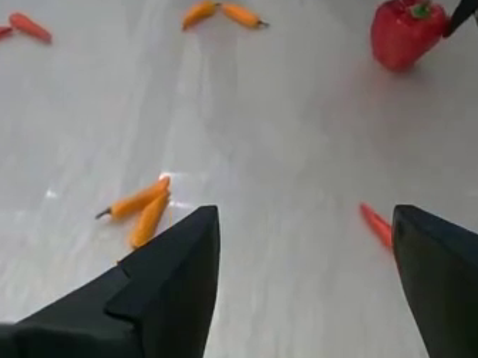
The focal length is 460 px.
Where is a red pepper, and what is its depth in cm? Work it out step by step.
Pixel: (410, 19)
Edges: (376, 56), (431, 1)
Span in pixels = sqrt((431 - 376)**2 + (56 - 1)**2) = 78 px
Actual span ~ 7.8 cm
Depth = focal length * actual span / span in pixels = 460 * 7.8 / 78 = 46.0 cm
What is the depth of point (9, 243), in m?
0.354
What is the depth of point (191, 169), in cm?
41.1
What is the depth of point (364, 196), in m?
0.414
